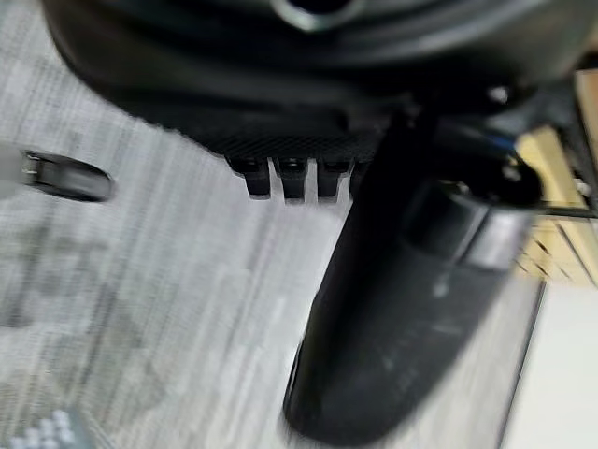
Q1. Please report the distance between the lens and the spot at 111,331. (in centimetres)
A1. The spot at 111,331 sits about 59.3 cm away.

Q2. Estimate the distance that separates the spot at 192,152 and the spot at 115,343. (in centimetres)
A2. Estimated: 44.5 cm.

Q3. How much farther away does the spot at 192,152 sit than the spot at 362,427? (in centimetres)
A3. The gap is 55.6 cm.

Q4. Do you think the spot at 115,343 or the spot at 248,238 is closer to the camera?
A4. Closer: the spot at 115,343

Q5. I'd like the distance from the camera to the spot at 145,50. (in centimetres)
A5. It's roughly 4.3 cm from the lens.

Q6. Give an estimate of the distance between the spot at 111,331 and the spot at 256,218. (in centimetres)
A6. ~40.4 cm

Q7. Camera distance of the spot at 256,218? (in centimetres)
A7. Looks like 76.1 cm.

